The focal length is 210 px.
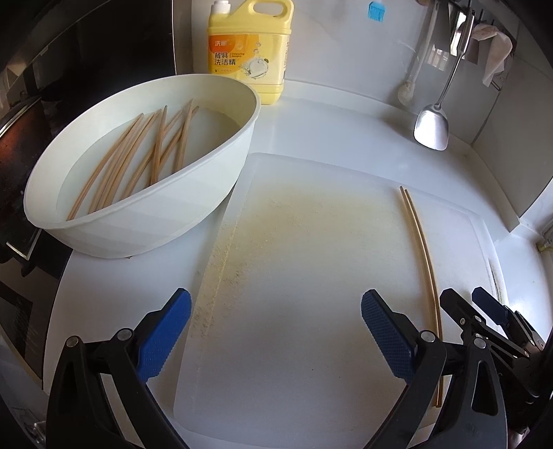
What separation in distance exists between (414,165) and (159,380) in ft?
1.400

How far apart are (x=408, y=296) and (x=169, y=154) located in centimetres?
27.8

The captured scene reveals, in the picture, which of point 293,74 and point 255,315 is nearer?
point 255,315

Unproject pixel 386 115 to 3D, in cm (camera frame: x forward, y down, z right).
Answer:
(39.1, -24.9, 24.8)

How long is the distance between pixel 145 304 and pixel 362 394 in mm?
176

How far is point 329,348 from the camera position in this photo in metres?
0.126

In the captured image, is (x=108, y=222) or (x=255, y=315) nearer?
(x=108, y=222)

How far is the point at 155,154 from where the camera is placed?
0.653 feet

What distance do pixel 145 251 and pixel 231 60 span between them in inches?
12.73

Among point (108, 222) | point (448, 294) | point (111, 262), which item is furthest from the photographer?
point (111, 262)

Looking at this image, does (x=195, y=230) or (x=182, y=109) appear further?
(x=182, y=109)

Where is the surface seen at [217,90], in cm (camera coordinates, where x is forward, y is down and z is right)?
(25.2, -19.1, -8.4)

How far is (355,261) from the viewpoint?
0.555ft

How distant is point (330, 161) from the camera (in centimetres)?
26.0

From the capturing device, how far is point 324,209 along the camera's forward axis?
0.199 m

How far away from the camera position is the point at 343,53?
0.310m

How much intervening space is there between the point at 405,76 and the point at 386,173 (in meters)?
0.287

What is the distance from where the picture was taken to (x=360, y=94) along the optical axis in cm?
37.6

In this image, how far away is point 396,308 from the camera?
145 mm

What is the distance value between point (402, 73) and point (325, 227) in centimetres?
42.0

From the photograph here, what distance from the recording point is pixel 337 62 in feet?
1.078

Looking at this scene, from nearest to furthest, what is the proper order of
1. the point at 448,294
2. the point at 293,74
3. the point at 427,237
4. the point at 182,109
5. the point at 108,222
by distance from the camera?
1. the point at 108,222
2. the point at 448,294
3. the point at 427,237
4. the point at 182,109
5. the point at 293,74

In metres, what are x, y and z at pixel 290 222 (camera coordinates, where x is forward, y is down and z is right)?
(0.186, -0.002, 0.012)
